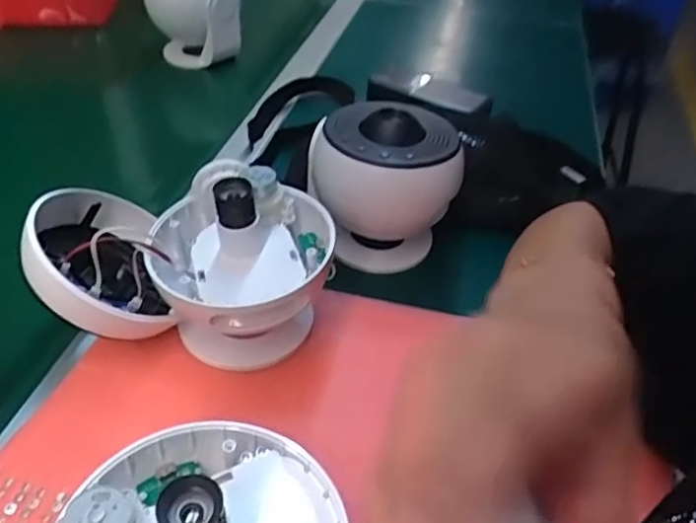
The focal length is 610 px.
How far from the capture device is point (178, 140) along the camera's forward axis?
94.0 cm

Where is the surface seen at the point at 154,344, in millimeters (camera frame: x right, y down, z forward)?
(-131, 56, 414)

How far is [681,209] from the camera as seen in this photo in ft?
1.080

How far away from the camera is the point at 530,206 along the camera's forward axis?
21.53 inches

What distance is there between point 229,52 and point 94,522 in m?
0.679

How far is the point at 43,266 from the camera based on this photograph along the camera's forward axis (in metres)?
0.359

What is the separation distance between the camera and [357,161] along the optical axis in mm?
438

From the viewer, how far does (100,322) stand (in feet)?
1.236

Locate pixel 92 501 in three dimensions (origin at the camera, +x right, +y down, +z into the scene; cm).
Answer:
(-9.7, 9.1, 23.4)

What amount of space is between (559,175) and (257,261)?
1.041 feet

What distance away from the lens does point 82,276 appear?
407mm

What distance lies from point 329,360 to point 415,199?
138 millimetres

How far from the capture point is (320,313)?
441 millimetres

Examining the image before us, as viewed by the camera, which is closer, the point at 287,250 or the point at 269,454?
the point at 269,454

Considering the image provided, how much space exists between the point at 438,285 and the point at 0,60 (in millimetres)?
829

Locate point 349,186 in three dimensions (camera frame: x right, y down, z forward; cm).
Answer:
(0.1, -5.7, 47.3)

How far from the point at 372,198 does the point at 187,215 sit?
0.138m

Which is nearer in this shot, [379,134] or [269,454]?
[269,454]

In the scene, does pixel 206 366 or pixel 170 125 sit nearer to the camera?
pixel 206 366

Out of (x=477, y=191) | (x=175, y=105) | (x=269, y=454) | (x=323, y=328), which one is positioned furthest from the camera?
(x=175, y=105)

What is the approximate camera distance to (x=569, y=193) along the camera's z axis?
552mm

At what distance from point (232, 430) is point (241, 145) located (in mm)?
425

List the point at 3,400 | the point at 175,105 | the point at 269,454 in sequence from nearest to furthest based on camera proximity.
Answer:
the point at 269,454 < the point at 175,105 < the point at 3,400
